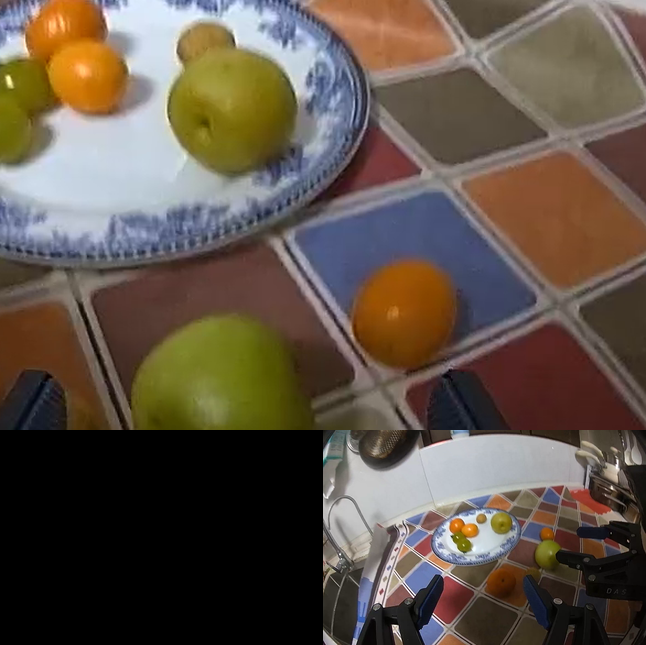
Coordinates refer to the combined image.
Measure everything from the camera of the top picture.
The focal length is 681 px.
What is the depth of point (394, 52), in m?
0.349
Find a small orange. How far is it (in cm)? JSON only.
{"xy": [403, 311], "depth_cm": 19.6}
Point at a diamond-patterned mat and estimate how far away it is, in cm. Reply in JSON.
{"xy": [556, 209], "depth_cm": 26.4}
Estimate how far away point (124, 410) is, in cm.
19.5
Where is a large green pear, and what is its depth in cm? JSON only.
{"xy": [225, 412], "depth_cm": 15.0}
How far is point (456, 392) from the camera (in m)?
0.105
